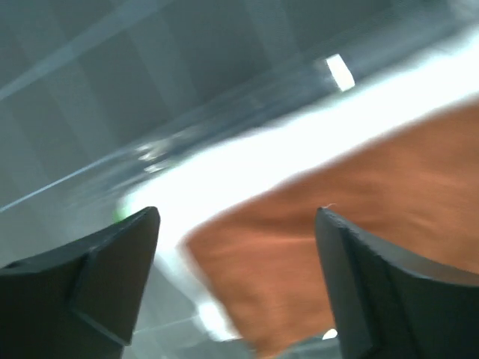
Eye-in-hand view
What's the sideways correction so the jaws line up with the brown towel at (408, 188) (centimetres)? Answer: Right: 14.4 cm.
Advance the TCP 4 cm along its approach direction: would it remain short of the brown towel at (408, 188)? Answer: Yes.
